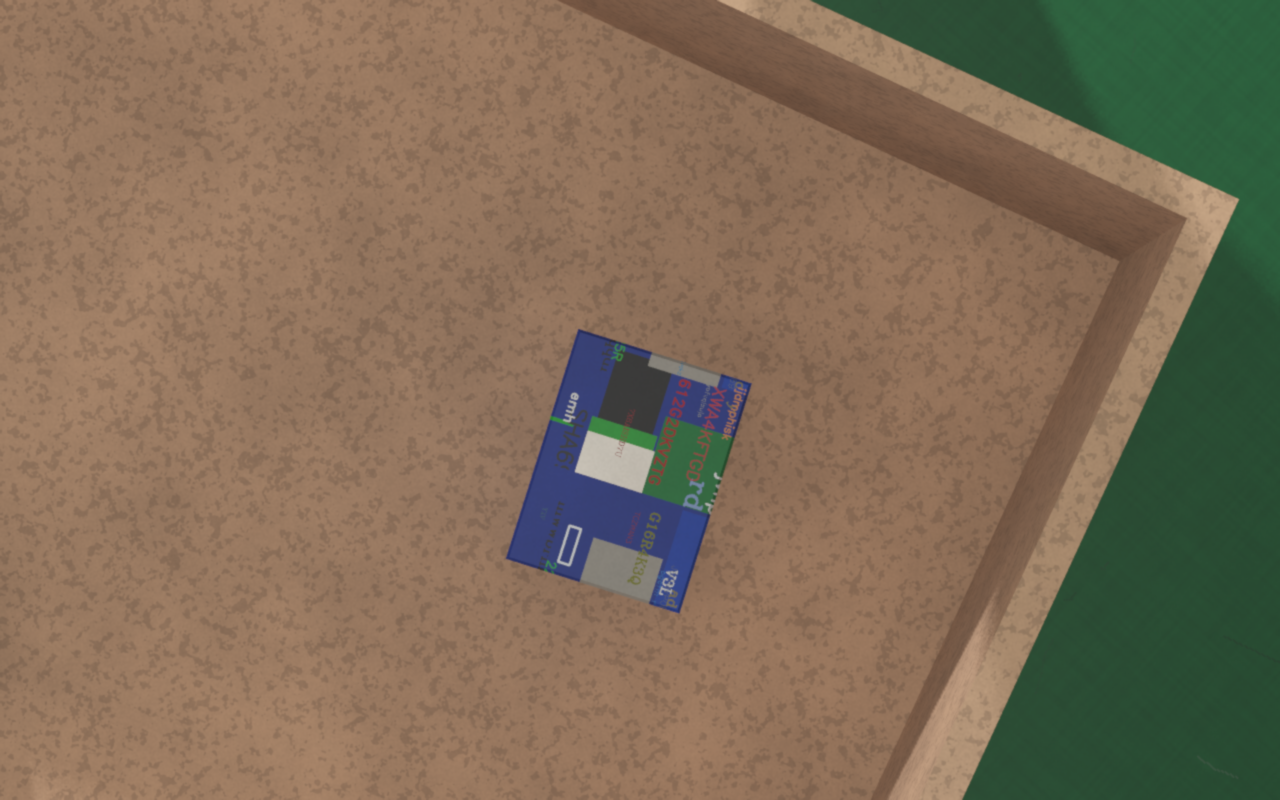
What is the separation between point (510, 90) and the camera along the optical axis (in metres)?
1.360

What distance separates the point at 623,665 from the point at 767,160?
0.487 ft

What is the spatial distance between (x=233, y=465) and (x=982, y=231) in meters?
0.222

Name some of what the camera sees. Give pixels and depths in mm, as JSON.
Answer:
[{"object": "box", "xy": [628, 471], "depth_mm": 1303}]

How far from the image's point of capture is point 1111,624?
53.44 inches

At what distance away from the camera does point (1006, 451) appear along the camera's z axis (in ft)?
4.449

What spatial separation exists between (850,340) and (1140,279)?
0.129 m

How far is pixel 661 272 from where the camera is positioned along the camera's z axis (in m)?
1.358

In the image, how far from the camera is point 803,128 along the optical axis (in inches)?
53.51

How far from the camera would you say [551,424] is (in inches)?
51.30

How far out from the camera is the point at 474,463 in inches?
53.38

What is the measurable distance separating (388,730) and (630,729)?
0.068 meters

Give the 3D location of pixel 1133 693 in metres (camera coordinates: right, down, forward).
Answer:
(0.140, 0.083, 1.357)

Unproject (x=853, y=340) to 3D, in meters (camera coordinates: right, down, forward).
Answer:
(0.060, -0.017, 1.357)

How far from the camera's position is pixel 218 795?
4.437ft
